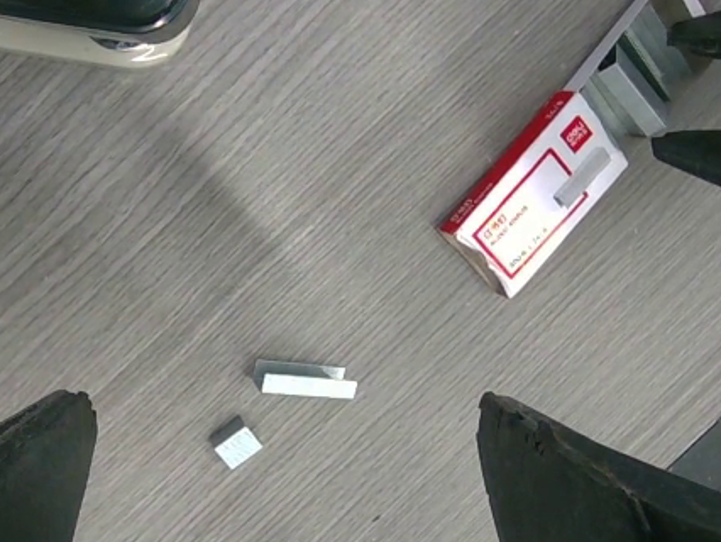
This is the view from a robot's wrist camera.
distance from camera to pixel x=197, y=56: 204 mm.
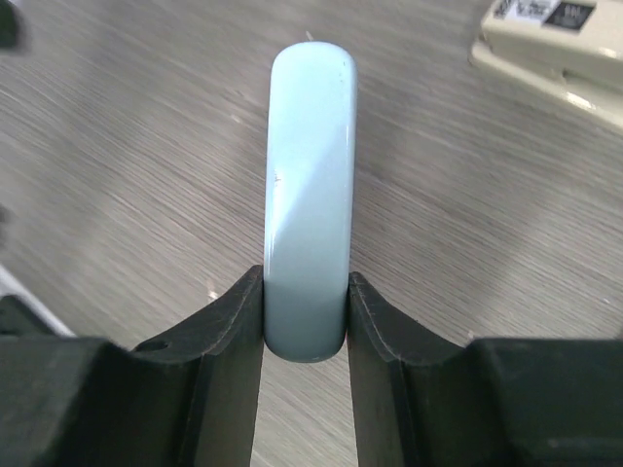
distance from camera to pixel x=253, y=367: 116 mm.
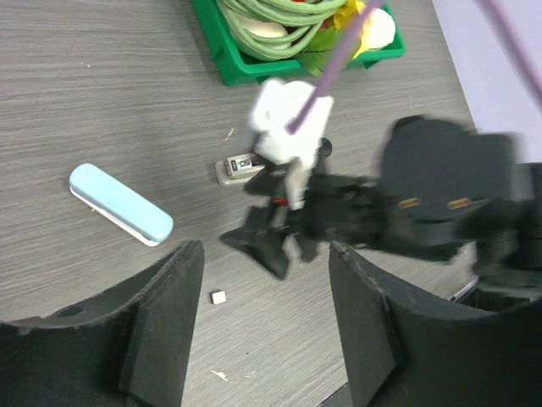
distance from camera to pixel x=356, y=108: 590 mm.
